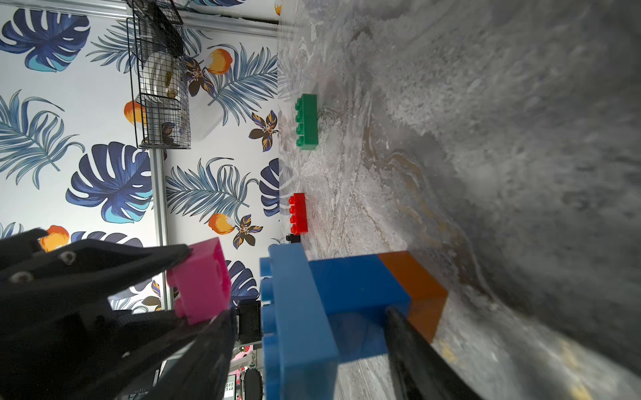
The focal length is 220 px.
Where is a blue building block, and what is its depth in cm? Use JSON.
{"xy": [301, 350], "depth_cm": 7.1}
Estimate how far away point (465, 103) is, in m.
0.091
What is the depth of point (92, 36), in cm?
65.1
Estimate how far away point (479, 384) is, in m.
0.087
